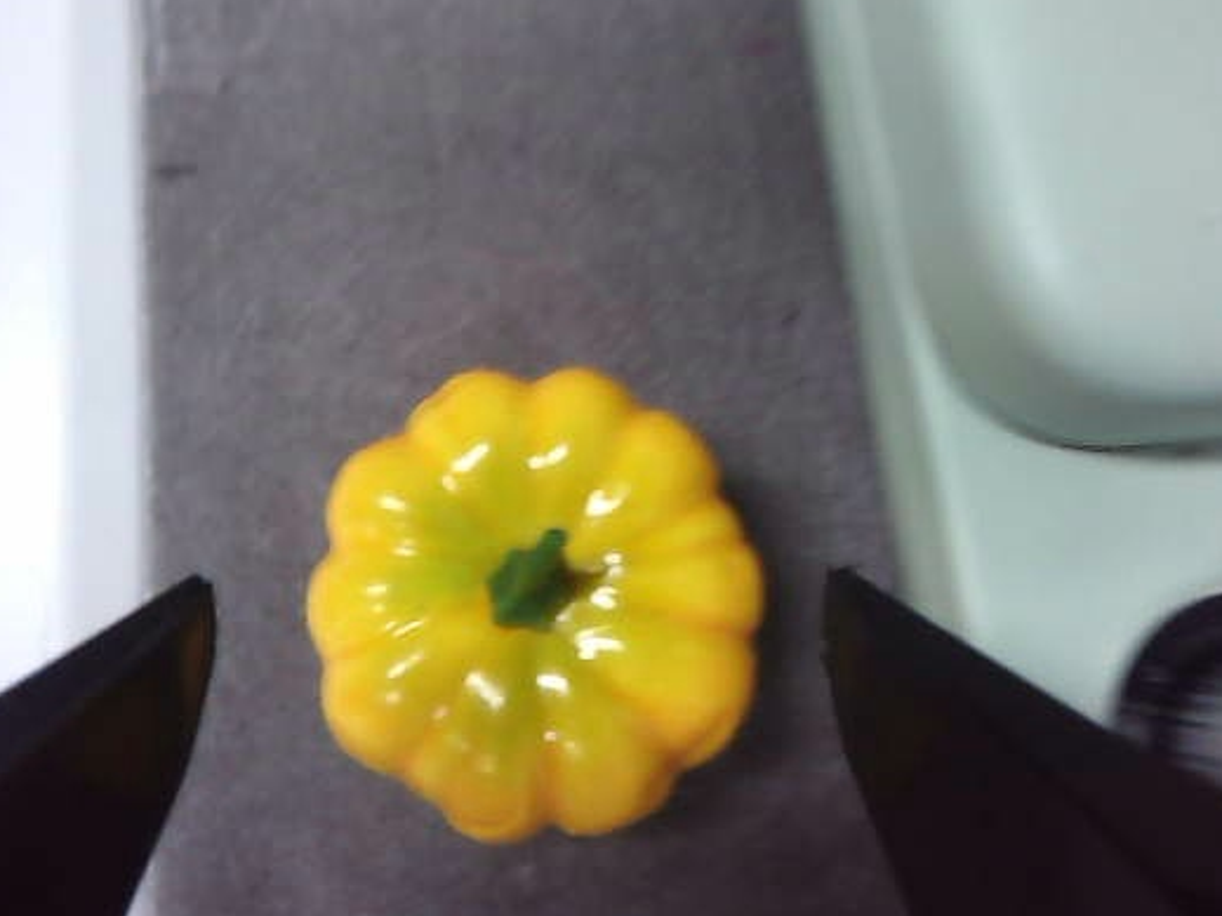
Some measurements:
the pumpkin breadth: 74mm.
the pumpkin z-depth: 165mm.
